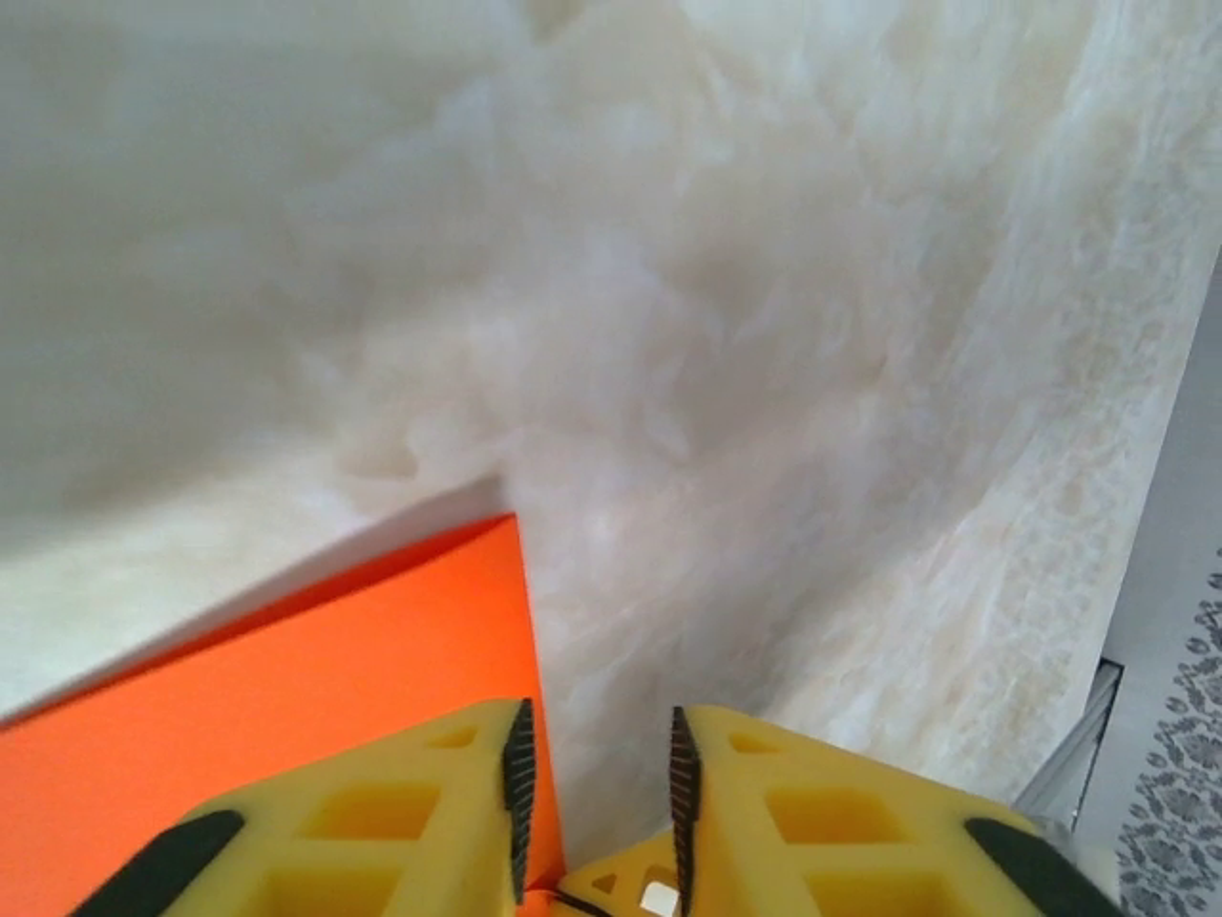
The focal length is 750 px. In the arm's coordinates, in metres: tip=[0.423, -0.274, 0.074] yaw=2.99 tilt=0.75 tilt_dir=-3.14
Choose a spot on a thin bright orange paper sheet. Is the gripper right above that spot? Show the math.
Thin bright orange paper sheet: at (417, 635)
Spot straight below the gripper: (391, 578)
Gap right in the image ≈ 0.004 m
Gap up in the image ≈ -0.013 m
Image right, in the arm's axes = (cos(yaw), sin(yaw)) = (cos(2.99), sin(2.99)) = (-0.989, 0.151)
Image up, in the arm's axes = (-sin(yaw), cos(yaw)) = (-0.151, -0.989)
Move = gap right × image right + gap up × image up = 0.004 × (-0.989, 0.151) + (-0.013) × (-0.151, -0.989) = (-0.002, 0.013) m
Goal = tip + move = (0.423, -0.274) + (-0.002, 0.013) = (0.421, -0.261) m
Length of the move = √((-0.002)² + 0.013²) = 0.013 m
Lined up (within 0.02 m)? 0.013 < 0.02, so yes
